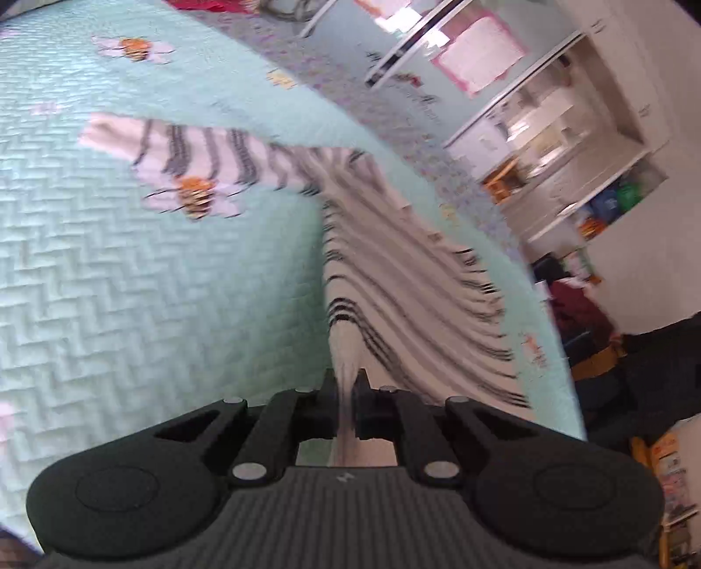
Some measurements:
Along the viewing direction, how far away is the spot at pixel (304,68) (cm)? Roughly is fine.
The camera is 86 centimeters from the spot at pixel (304,68).
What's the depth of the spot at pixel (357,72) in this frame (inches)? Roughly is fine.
It's 76 inches away.
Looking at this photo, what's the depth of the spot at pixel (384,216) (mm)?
That's 515 millimeters.
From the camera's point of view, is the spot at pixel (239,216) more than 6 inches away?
yes
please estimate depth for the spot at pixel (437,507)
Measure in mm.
Depth: 53 millimeters.
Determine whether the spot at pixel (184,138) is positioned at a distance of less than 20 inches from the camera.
yes
